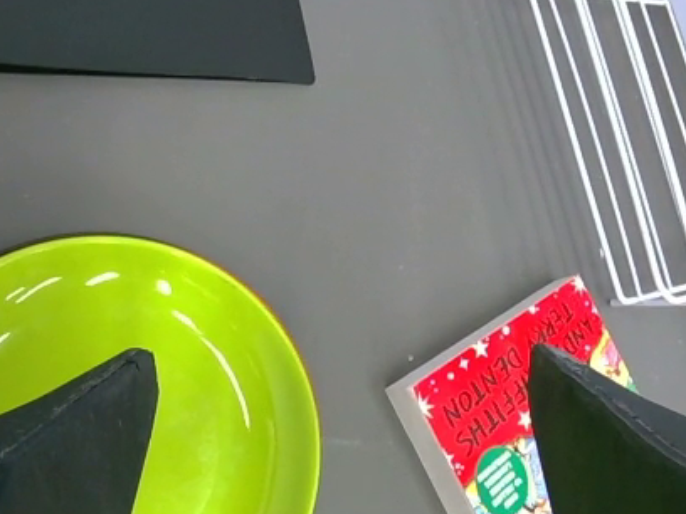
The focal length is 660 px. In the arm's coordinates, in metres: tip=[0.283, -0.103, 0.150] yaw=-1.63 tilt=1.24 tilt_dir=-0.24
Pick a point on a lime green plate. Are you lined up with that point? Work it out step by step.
Lime green plate: pixel (222, 445)
Spot straight below the gripper: (195, 417)
Gap right in the picture ≈ 0.012 m
Gap up in the picture ≈ -0.010 m
Picture right, in the arm's axes = (cos(yaw), sin(yaw)) = (cos(-1.63), sin(-1.63)) = (-0.059, -0.998)
Picture up, in the arm's axes = (-sin(yaw), cos(yaw)) = (0.998, -0.059)
Move = gap right * picture right + gap up * picture up = 0.012 * (-0.059, -0.998) + (-0.010) * (0.998, -0.059) = (-0.011, -0.011) m
New position = tip + move = (0.283, -0.103) + (-0.011, -0.011) = (0.272, -0.114) m
Distance to move = sqrt((-0.011)^2 + (-0.011)^2) = 0.016 m
Lined up (within 0.02 m)? 0.016 < 0.02, so yes
